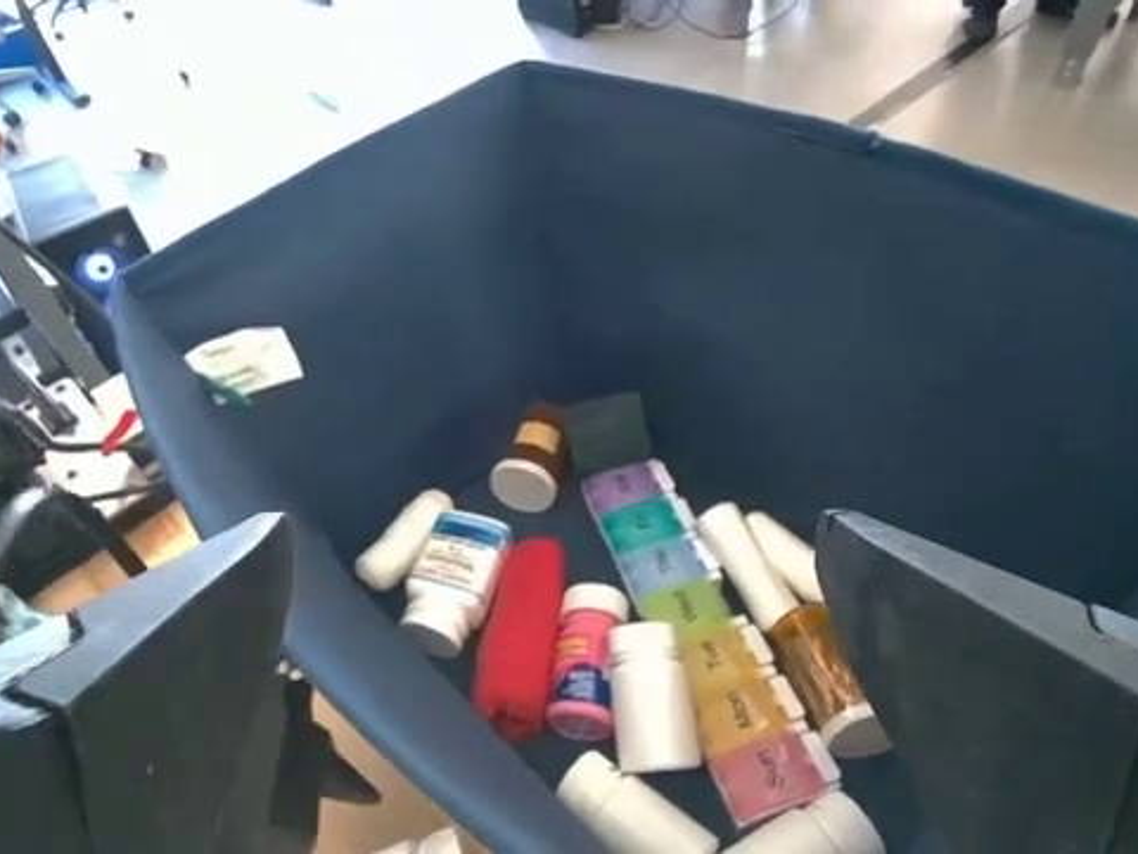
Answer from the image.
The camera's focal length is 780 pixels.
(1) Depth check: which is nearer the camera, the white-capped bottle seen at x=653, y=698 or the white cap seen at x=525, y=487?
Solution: The white-capped bottle
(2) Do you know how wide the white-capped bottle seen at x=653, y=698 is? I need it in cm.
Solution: 4cm
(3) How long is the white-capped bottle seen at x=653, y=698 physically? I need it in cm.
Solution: 7cm
